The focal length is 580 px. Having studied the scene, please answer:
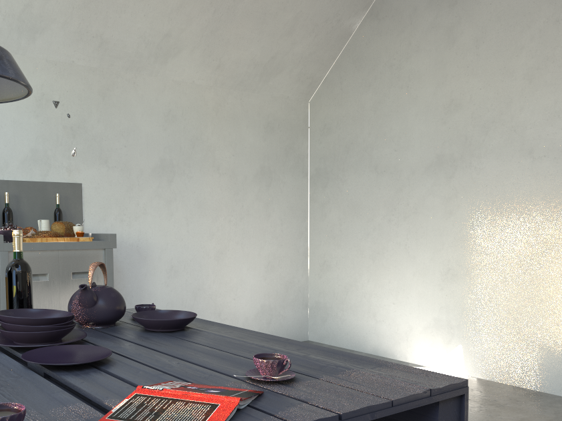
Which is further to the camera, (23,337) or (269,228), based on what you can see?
(269,228)

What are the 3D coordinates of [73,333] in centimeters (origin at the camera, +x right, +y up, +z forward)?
(-65, -39, 174)

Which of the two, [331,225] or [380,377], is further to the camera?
[331,225]

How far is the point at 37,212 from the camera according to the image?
4.05 m

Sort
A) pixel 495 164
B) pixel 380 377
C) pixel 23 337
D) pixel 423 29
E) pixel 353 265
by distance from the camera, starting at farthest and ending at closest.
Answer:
pixel 353 265, pixel 423 29, pixel 495 164, pixel 23 337, pixel 380 377

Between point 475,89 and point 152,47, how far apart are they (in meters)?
2.44

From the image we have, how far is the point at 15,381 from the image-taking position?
49.2 inches

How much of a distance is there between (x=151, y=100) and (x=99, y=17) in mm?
794

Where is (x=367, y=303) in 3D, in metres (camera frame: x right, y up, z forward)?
(0.76, -0.84, 5.36)

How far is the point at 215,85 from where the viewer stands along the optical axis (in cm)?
517

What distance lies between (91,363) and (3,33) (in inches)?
126

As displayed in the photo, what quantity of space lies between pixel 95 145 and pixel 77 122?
0.22 metres

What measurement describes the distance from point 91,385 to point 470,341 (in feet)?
12.9

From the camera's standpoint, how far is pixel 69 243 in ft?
11.9

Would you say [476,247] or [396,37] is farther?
[396,37]

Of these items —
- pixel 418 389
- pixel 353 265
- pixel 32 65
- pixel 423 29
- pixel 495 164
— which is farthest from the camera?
pixel 353 265

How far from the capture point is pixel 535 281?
4323 mm

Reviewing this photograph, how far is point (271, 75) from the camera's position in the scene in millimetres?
5430

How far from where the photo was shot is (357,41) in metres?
5.53

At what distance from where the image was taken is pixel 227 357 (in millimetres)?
1552

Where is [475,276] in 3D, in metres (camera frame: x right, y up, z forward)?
(1.44, -0.51, 4.64)

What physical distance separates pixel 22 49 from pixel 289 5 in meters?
2.15

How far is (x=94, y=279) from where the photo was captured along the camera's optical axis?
3.77 m
